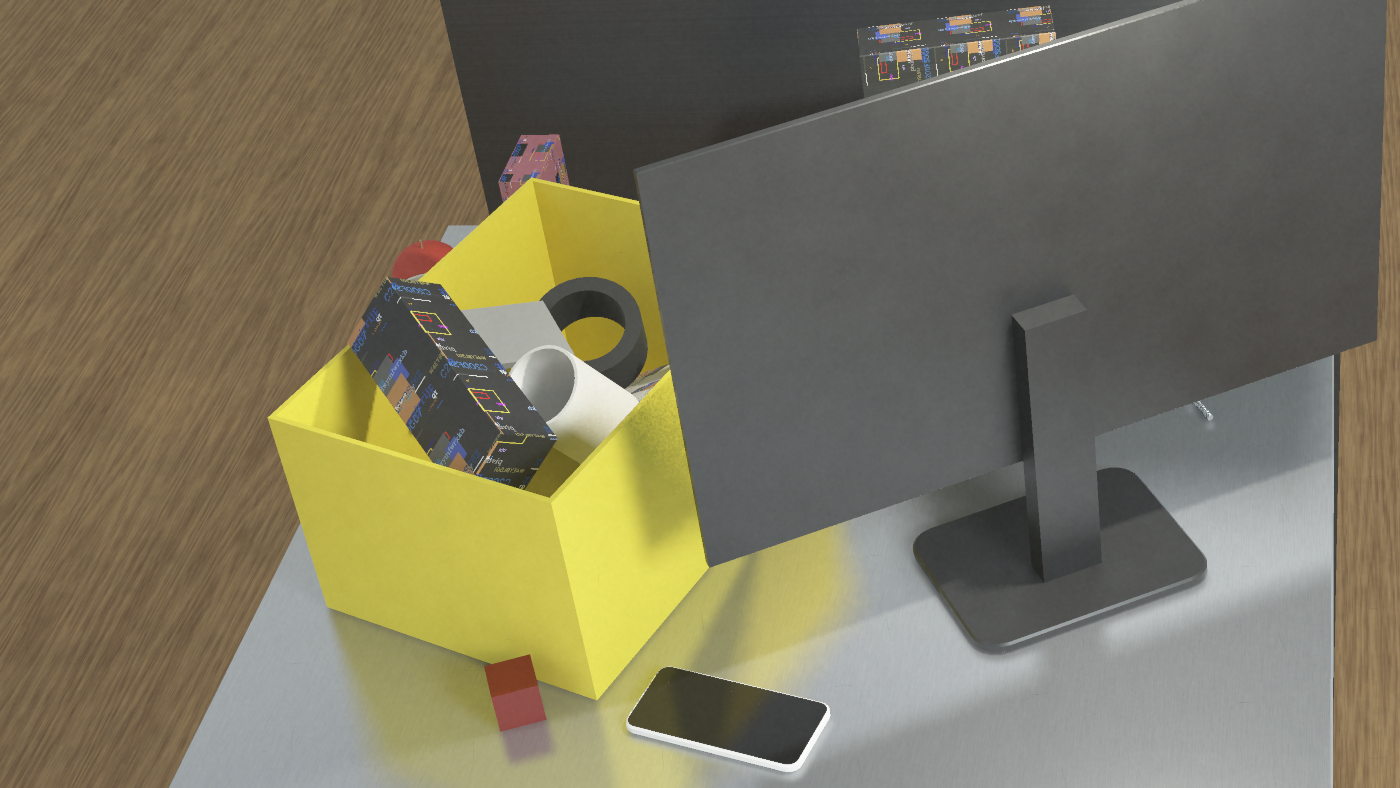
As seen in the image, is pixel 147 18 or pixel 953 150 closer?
pixel 953 150

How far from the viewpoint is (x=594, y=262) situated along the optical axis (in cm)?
236.6

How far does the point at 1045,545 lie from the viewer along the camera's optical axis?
2.082 m

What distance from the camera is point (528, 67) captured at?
2753 millimetres

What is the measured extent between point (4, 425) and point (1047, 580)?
101.15 inches

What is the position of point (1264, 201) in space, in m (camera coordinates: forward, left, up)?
(1.990, -0.460, 0.157)

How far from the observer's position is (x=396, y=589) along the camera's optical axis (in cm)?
214.8

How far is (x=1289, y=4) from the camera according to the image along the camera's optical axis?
6.202ft

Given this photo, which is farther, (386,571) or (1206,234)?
(386,571)

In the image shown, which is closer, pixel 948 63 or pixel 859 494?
pixel 859 494

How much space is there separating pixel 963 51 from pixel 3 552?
87.58 inches

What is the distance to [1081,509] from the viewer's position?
2073 mm

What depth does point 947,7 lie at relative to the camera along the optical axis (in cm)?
259.9

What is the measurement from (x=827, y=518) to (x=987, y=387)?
170 millimetres

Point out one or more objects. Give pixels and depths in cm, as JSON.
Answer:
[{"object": "mug", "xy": [587, 403], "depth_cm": 207.8}, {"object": "box", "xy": [449, 384], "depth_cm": 204.6}]

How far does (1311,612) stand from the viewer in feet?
6.710

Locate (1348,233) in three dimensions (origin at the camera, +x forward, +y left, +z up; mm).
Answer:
(2040, -541, 134)

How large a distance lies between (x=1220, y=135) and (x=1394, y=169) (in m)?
2.414
